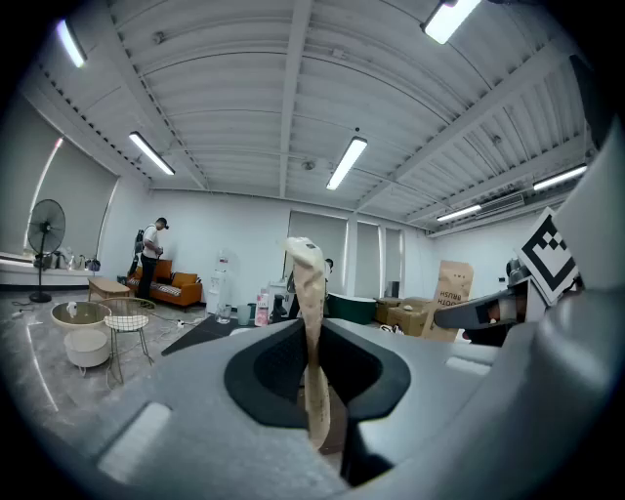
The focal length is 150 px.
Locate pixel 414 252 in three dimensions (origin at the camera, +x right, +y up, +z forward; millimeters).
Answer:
(3287, -148, 4165)

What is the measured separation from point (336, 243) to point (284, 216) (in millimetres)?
1489

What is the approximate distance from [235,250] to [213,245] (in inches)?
22.12

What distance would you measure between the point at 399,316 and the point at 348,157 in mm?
2850

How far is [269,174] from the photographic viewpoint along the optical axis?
2805 mm

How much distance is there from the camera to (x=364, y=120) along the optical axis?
1.451 m

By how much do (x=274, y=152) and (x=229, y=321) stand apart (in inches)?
91.39

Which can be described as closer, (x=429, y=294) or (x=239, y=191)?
(x=239, y=191)

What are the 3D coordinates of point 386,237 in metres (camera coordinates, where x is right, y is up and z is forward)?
(2.208, 0.298, 4.096)

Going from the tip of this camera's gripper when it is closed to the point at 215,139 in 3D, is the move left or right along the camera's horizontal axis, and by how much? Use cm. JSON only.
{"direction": "left", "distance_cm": 154.6}

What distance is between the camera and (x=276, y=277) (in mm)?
3280

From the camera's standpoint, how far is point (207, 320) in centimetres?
65.3

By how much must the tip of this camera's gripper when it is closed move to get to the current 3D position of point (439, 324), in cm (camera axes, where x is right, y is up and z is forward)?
(16.9, -5.3, 4.2)

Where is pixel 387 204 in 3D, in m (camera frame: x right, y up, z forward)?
(1.985, 1.140, 3.555)

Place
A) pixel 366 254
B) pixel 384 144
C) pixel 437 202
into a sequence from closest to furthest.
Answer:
pixel 384 144 → pixel 437 202 → pixel 366 254

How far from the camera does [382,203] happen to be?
3549mm

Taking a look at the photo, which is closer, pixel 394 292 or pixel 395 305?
pixel 395 305

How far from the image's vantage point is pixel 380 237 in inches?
159.37

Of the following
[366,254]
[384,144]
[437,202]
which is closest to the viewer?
[384,144]

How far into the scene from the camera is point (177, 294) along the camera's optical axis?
84.12 inches

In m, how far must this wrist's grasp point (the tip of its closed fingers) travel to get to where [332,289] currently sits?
3.641

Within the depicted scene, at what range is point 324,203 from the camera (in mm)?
3561

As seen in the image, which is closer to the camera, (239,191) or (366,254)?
(239,191)

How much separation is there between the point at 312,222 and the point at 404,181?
231.9 cm

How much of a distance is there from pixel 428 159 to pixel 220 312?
2.915 m

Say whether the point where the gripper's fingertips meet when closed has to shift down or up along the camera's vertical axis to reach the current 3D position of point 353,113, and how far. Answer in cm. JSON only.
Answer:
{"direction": "up", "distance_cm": 167.6}

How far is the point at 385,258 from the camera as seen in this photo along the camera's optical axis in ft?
12.838
